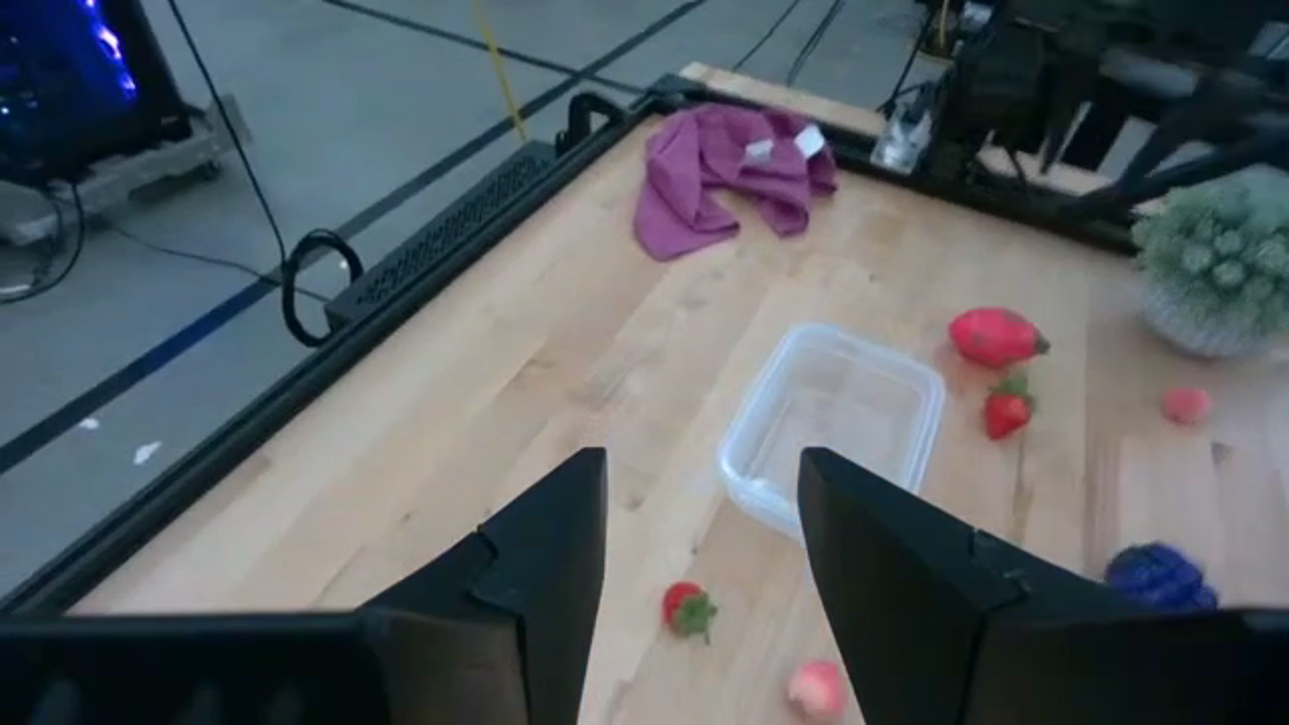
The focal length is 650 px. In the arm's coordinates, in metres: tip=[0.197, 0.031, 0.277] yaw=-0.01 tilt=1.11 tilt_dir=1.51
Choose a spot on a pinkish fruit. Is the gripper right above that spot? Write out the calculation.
Pinkish fruit: pixel (816, 685)
Where the gripper would land: below the image
Error right in the image ≈ 0.105 m
Error up in the image ≈ 0.056 m
Image right, in the arm's axes = (cos(yaw), sin(yaw)) = (cos(-0.01), sin(-0.01)) = (1.000, -0.010)
Image up, in the arm's axes = (-sin(yaw), cos(yaw)) = (0.010, 1.000)
Move = error right × image right + error up × image up = 0.105 × (1.000, -0.010) + 0.056 × (0.010, 1.000) = (0.106, 0.055) m
Goal = tip + move = (0.197, 0.031) + (0.106, 0.055) = (0.303, 0.086) m
Distance to move = √(0.106² + 0.055²) = 0.119 m
Lined up (within 0.02 m)? 0.119 ≥ 0.02, so no
